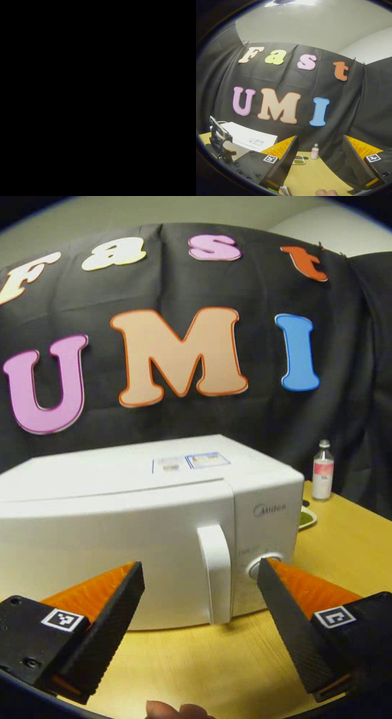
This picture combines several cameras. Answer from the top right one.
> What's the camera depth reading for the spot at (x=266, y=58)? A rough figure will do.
0.89 meters
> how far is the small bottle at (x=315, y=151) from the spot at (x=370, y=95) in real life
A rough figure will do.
0.86 meters
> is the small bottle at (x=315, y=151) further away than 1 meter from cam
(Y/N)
N
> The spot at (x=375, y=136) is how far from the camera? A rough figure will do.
0.44 meters
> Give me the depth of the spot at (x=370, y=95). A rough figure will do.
0.66 meters
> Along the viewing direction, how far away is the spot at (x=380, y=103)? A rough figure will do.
0.51 meters
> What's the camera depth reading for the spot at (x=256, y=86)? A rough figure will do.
0.84 meters
